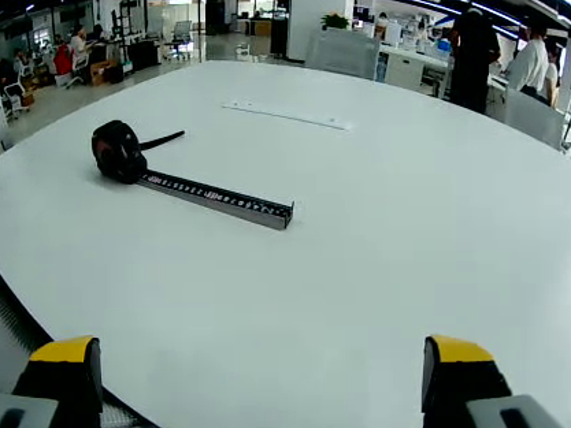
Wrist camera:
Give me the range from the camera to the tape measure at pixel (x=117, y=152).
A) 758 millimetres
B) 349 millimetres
B) 349 millimetres
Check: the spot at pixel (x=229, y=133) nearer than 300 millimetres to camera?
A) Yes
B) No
B) No
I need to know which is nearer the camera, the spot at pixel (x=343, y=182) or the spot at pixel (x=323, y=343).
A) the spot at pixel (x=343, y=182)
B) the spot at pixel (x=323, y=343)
B) the spot at pixel (x=323, y=343)
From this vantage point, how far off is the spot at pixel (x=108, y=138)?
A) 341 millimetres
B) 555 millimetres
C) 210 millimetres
A) 341 millimetres
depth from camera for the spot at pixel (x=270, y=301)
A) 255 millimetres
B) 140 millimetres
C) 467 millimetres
A) 255 millimetres
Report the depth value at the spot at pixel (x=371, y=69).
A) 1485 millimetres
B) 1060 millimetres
A) 1485 millimetres
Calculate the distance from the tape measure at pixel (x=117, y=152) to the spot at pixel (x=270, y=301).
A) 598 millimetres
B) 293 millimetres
B) 293 millimetres
